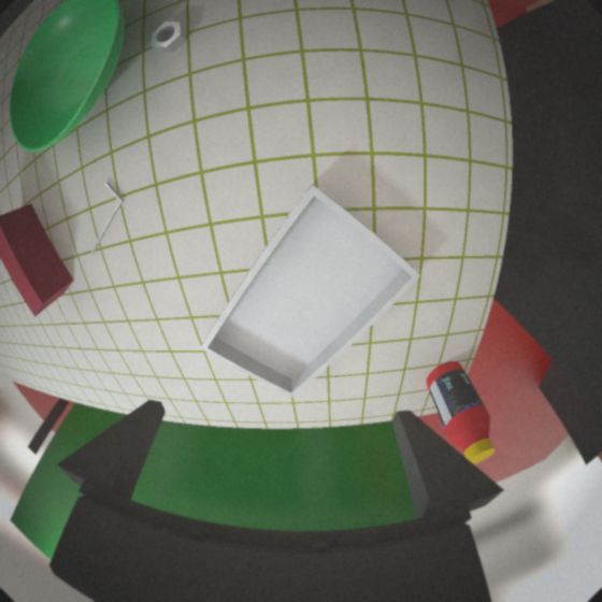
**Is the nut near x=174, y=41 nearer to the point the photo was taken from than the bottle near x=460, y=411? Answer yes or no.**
yes

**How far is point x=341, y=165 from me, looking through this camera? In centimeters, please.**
17.5 cm

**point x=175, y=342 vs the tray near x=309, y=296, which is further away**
point x=175, y=342

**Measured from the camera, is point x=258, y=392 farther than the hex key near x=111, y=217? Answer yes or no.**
yes

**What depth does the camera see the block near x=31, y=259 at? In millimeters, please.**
172 mm

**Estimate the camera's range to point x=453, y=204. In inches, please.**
7.2 in

